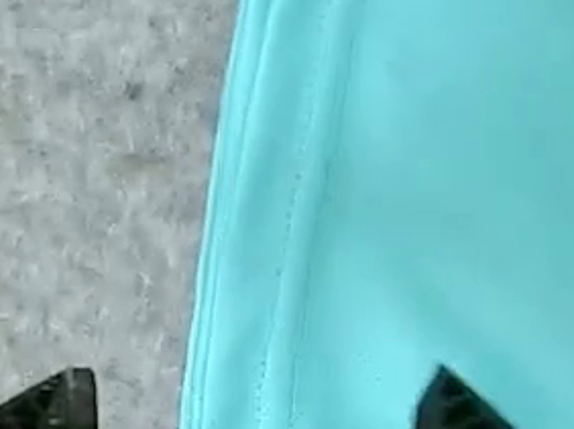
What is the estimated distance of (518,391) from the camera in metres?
0.199

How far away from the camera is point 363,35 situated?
0.609 feet

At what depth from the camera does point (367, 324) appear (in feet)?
0.635

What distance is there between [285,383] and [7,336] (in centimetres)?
5.8

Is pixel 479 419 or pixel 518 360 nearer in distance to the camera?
pixel 479 419

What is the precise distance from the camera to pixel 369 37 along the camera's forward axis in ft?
0.610

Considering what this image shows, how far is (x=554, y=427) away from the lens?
0.657ft

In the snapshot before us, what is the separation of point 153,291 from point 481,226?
0.067 metres

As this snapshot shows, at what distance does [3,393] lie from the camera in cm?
18.5

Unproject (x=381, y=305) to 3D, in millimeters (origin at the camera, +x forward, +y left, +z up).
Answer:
(194, -19, -19)

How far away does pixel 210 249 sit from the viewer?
187 millimetres

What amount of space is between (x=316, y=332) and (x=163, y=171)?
0.045m

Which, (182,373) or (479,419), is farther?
(182,373)

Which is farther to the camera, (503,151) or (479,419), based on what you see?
(503,151)

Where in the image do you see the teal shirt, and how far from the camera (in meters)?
(520, 175), 0.195 meters

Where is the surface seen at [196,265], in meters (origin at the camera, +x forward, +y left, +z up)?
(0.187, 0.018, -0.010)

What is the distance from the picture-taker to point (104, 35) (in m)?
0.178

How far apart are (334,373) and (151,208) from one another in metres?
0.051
